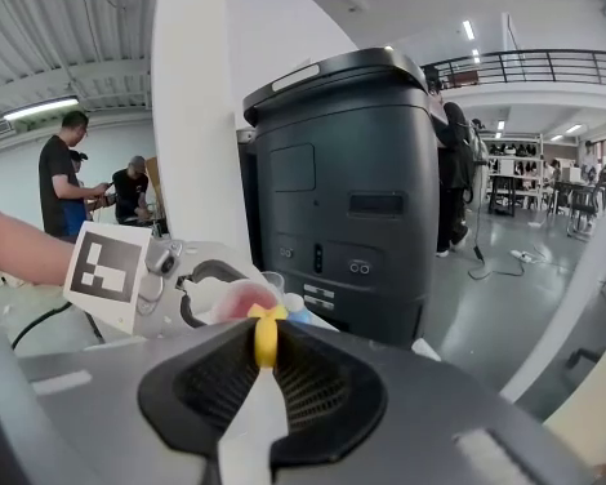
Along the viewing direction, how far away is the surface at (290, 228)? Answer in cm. approx. 57.2 centimetres
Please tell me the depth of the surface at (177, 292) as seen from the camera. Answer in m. approx. 0.164 metres
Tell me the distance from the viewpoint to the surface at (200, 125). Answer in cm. approx. 44.3 centimetres
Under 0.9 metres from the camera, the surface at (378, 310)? yes
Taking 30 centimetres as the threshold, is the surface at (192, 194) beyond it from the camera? yes
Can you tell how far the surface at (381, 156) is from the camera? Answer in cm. approx. 39.1 centimetres
